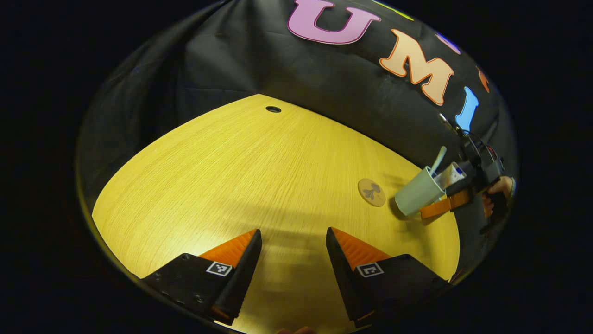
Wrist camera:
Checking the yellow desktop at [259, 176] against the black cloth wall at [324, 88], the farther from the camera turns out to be the black cloth wall.
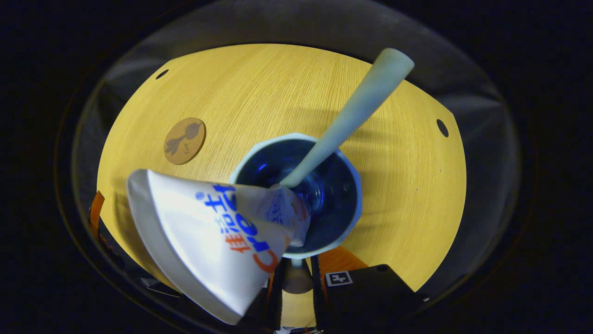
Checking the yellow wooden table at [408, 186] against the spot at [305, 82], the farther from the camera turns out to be the spot at [305, 82].
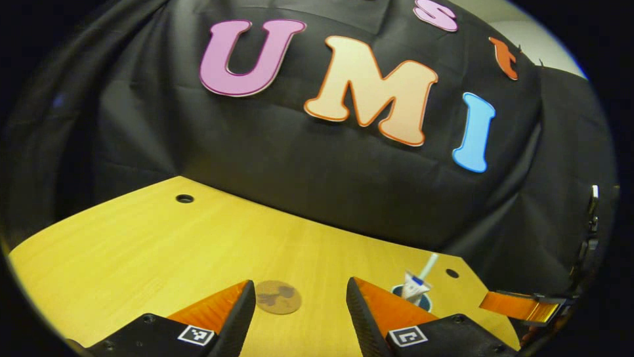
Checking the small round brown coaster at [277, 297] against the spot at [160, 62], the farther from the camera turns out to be the spot at [160, 62].
